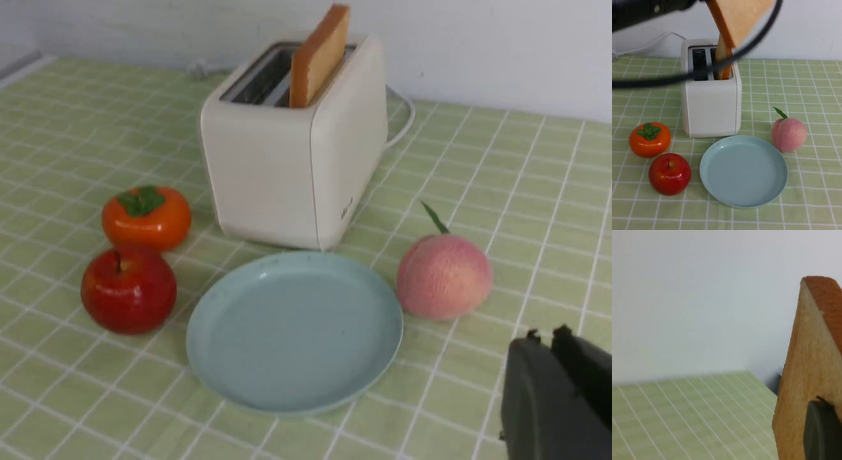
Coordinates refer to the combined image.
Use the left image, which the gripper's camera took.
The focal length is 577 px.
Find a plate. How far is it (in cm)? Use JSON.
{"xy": [294, 331], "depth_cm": 52.2}
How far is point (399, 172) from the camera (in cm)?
71.9
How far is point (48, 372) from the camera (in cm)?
52.9
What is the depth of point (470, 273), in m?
0.475
